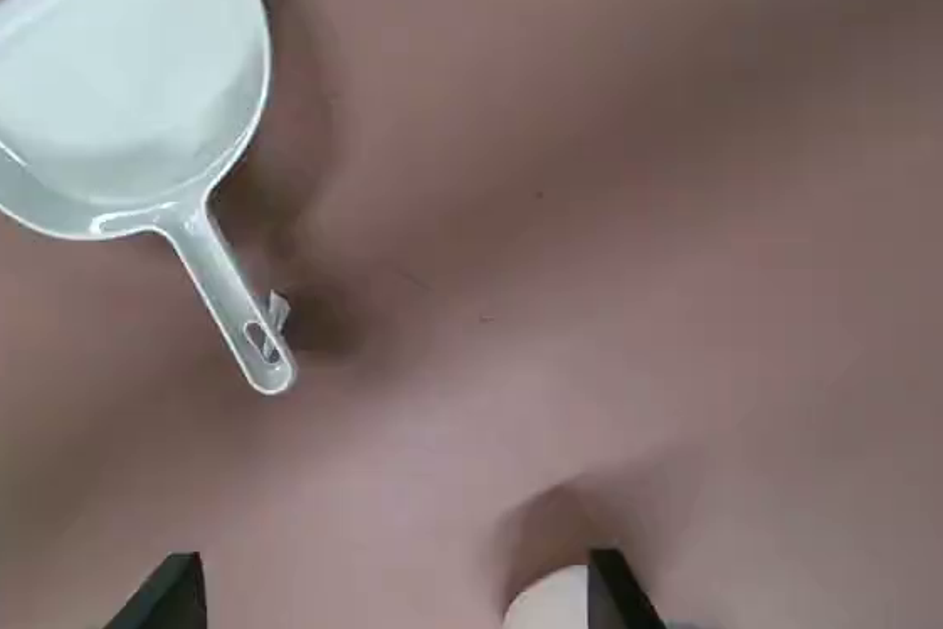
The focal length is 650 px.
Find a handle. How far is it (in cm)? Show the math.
Pixel: (251, 323)
Endpoints: (190, 209), (291, 384)
Apparent size = sqrt((291 - 190)^2 + (384 - 209)^2) = 202 px
True size: about 13.3 cm
Distance = focal length * true size / apparent size = 650 * 13.3 / 202 = 42.8 cm
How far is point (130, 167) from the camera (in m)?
0.45
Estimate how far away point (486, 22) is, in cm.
43.2
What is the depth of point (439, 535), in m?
0.56
